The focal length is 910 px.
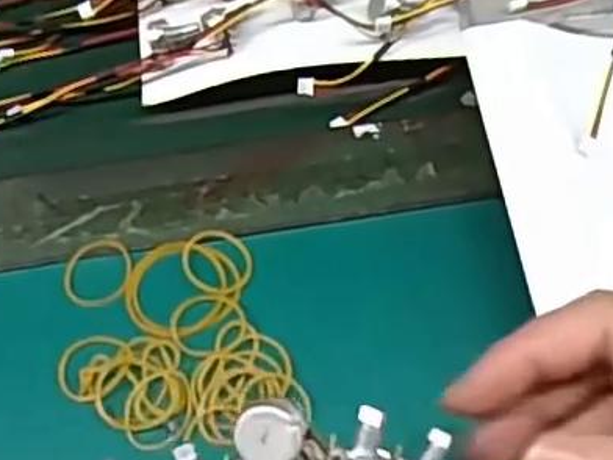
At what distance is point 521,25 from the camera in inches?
15.93

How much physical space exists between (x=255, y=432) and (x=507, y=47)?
0.241 metres

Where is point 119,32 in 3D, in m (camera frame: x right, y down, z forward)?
(-0.097, -0.103, 0.464)

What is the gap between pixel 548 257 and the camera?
0.351 metres

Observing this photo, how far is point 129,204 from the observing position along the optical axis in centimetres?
39.8

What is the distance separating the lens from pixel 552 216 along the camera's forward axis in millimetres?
360

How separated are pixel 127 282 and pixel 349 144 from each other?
117 mm

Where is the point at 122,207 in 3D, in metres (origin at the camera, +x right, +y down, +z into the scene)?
(-0.081, -0.010, 0.397)

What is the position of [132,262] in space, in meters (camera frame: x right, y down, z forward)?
(-0.074, 0.014, 0.383)

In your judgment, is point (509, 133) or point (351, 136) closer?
point (509, 133)

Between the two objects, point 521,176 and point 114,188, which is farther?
point 114,188

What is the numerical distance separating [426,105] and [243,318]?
138 millimetres

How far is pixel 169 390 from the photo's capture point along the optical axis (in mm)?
354

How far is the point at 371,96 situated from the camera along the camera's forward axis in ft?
1.434

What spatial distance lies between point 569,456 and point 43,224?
26.3cm

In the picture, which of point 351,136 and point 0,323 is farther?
point 351,136

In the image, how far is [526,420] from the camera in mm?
248

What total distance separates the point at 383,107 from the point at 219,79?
7.9 centimetres

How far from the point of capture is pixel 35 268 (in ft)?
1.253

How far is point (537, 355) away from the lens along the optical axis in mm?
231

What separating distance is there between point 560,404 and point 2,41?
332mm
